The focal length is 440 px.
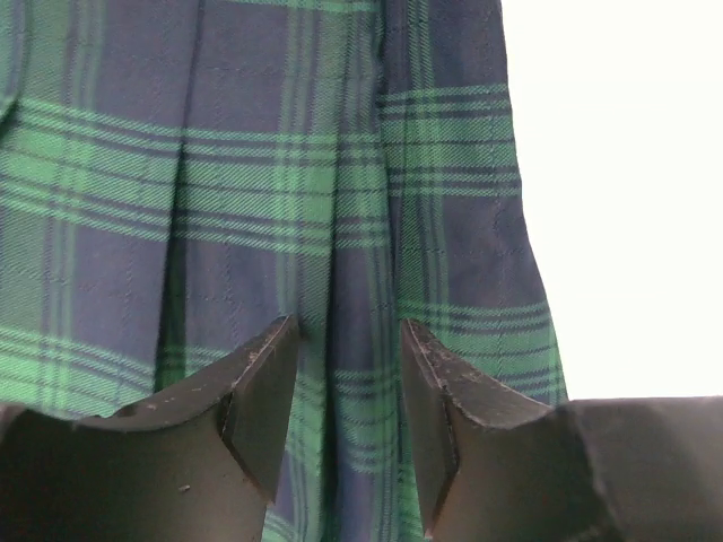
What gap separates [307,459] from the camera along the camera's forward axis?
165mm

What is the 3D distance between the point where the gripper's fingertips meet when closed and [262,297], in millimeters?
32

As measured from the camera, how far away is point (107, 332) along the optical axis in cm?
15.4

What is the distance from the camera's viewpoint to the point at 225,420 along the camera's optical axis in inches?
3.56

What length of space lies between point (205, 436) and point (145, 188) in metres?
0.105

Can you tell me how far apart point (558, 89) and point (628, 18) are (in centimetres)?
3.2

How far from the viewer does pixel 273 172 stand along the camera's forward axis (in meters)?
0.147

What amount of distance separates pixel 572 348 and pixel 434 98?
0.121 meters

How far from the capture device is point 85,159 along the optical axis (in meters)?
0.153

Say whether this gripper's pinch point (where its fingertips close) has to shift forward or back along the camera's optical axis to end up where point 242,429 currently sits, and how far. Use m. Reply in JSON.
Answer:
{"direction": "back", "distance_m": 0.049}

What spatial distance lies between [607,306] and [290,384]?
136 millimetres

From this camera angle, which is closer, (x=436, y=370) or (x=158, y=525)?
(x=158, y=525)

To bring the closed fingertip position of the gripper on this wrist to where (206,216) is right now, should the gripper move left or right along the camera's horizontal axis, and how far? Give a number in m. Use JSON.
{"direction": "left", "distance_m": 0.050}

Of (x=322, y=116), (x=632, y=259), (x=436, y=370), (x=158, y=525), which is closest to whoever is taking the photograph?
(x=158, y=525)

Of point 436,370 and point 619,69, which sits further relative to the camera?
point 619,69

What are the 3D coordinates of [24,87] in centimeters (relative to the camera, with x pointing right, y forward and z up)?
(-11.7, 15.0, 6.5)

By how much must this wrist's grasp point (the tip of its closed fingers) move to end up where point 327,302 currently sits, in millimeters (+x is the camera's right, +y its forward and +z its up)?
(-7, 3, 8)

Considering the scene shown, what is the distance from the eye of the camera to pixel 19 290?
0.155 metres

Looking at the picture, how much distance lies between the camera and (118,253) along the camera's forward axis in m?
0.153

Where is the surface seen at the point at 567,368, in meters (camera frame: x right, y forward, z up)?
(0.090, 0.194, -0.040)

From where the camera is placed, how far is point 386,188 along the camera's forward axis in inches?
6.10

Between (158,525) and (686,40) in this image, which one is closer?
(158,525)

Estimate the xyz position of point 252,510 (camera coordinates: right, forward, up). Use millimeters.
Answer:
(-29, 114, -61)

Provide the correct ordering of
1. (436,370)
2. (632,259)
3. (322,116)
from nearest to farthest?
(436,370), (322,116), (632,259)

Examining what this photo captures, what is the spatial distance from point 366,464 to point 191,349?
79 millimetres

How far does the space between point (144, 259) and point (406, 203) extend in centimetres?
9.5

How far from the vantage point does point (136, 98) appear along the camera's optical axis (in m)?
0.150
